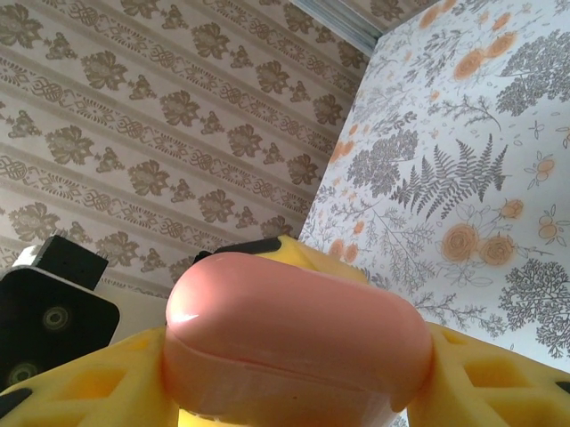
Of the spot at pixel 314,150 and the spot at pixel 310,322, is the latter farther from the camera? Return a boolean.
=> false
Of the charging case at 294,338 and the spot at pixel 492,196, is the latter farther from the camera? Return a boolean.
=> true
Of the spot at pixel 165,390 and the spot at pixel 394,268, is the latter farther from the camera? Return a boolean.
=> true
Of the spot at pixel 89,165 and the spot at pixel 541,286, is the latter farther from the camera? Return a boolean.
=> false
